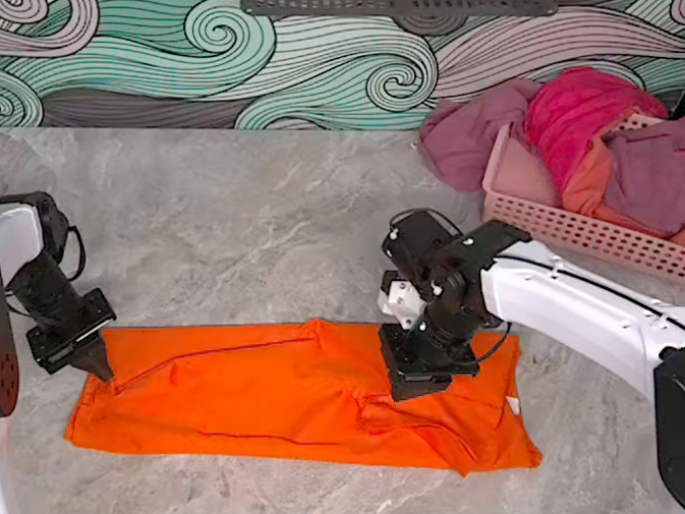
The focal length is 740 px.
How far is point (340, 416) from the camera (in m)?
0.91
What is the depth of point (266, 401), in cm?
92.7
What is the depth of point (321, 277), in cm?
106.1
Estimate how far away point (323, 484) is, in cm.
86.7
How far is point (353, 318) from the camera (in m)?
1.01
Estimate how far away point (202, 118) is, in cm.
124.4
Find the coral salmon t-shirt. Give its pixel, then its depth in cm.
(584, 189), 108.9 cm
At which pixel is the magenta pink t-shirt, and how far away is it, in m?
(568, 110), 1.106 m
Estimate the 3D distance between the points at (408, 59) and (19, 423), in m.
0.77
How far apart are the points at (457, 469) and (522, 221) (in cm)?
38.3
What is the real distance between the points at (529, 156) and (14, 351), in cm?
87.6
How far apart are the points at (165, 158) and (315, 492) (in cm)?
58.4
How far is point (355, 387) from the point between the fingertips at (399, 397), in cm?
7.3
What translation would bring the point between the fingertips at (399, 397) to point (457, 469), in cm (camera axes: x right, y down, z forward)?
6.6, 8.1, -1.0
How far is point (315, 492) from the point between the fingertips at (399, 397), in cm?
14.8
